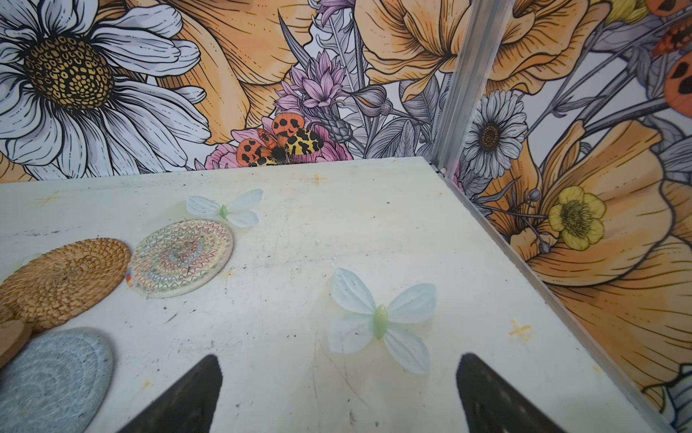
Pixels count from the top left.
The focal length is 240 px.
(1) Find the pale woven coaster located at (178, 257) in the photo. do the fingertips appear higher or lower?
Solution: Lower
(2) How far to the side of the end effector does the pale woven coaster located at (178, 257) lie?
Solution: Left 0.177 m
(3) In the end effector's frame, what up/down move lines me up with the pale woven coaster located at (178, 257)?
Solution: Down 0.058 m
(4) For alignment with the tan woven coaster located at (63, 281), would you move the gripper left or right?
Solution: Left
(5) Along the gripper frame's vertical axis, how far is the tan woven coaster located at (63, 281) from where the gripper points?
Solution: Down 0.064 m
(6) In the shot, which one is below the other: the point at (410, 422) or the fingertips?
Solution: The point at (410, 422)
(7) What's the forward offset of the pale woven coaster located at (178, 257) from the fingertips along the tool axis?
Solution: ~0.158 m
